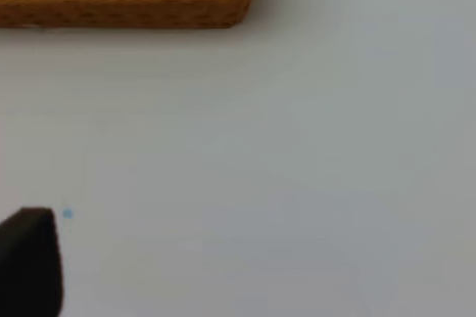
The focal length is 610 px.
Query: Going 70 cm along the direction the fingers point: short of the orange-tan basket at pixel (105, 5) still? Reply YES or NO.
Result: NO.
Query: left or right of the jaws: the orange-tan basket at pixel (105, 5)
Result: Left.
